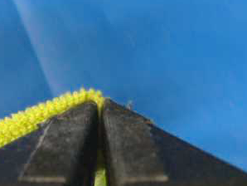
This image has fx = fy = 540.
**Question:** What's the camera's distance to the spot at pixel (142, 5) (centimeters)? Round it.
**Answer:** about 29 centimeters

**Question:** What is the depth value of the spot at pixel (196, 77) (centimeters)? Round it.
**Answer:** about 28 centimeters

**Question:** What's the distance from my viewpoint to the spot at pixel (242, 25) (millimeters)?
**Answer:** about 290 millimeters

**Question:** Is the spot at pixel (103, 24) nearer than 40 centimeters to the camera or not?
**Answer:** yep

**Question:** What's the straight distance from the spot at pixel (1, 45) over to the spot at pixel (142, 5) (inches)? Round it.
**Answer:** about 3 inches

